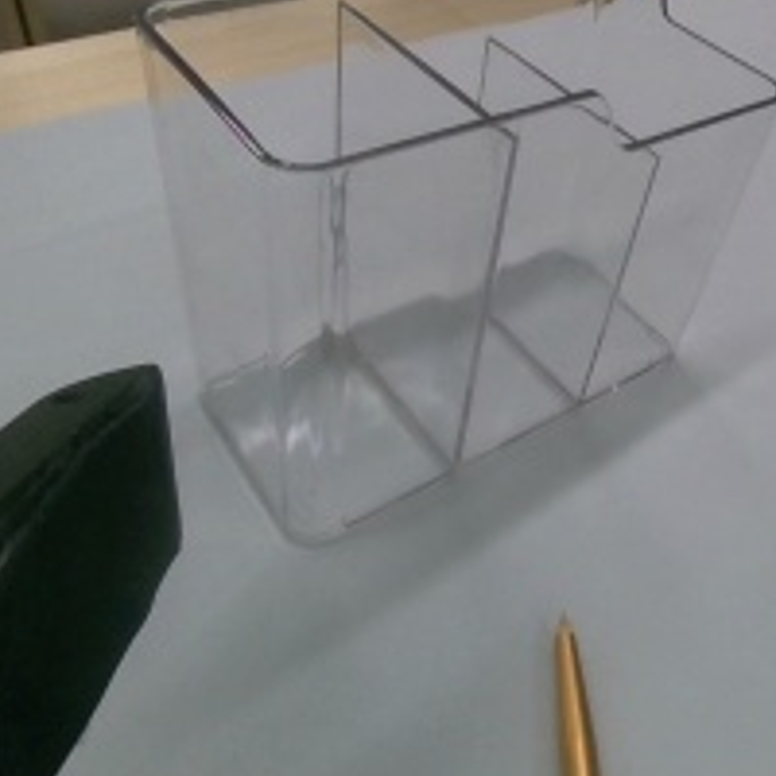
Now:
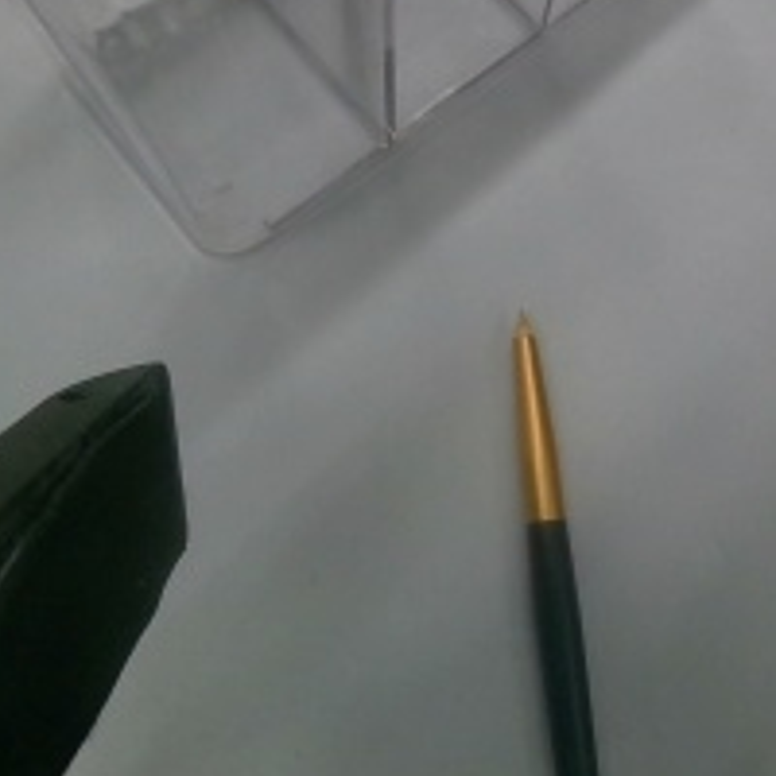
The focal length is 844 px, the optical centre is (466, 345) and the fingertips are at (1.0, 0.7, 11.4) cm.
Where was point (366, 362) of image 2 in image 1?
[419, 646]
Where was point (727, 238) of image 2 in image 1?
[742, 573]
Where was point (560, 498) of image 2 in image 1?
out of view
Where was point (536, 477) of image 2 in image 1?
[576, 767]
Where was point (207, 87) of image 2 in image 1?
[313, 417]
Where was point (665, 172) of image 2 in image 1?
[682, 518]
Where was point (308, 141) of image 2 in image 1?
[386, 465]
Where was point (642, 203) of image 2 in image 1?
[664, 539]
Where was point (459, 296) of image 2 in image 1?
[506, 597]
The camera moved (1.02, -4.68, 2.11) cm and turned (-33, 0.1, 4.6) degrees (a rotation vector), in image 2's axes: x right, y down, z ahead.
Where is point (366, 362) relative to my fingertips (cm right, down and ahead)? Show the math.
In image 1: (419, 646)
Lens distortion: small
Without the rotation = (419, 646) rotated by (33, -0.1, -4.6) degrees = (423, 148)
Shift in y = 148 − 362 = -214 px
Pixels from centre = 148 − 345 = -197 px
Depth = (focal length × move down − pixels from centre × move ahead) ÷ shift = (844 × (-4.68) − (-197) × 2.11) ÷ (-214) = (-3949.92 − (-415.67)) ÷ (-214) = -3534.25 ÷ (-214) = 16.5 cm
Right of the camera = (x − centre x) × depth ÷ focal length = (366 − 466) × 16.5 ÷ 844 = -2.0 cm
Down from the camera = (y − centre y) × depth ÷ focal length = (362 − 345) × 16.5 ÷ 844 = 0.3 cm
Offset = (right, down, depth) − fingertips = (-2.0, 0.3, 16.5) − (1.0, 0.7, 11.4) = (-3.0, -0.4, 5.1) cm
Is that point where the fingertips would close? no
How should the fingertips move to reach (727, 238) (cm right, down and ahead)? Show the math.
In image 1: (742, 573)
Lens distortion: small
Without the rotation = (742, 573) rotated by (33, -0.1, -4.6) degrees = (744, 49)
Shift in y = 49 − 238 = -189 px
Pixels from centre = 49 − 345 = -296 px
Depth = (focal length × move down − pixels from centre × move ahead) ÷ shift = (844 × (-4.68) − (-296) × 2.11) ÷ (-189) = (-3949.92 − (-624.56)) ÷ (-189) = -3325.36 ÷ (-189) = 17.6 cm
Right of the camera = (x − centre x) × depth ÷ focal length = (727 − 466) × 17.6 ÷ 844 = 5.4 cm
Down from the camera = (y − centre y) × depth ÷ focal length = (238 − 345) × 17.6 ÷ 844 = -2.2 cm
Offset = (right, down, depth) − fingertips = (5.4, -2.2, 17.6) − (1.0, 0.7, 11.4) = (4.4, -2.9, 6.2) cm
Is that point where the fingertips would close? no
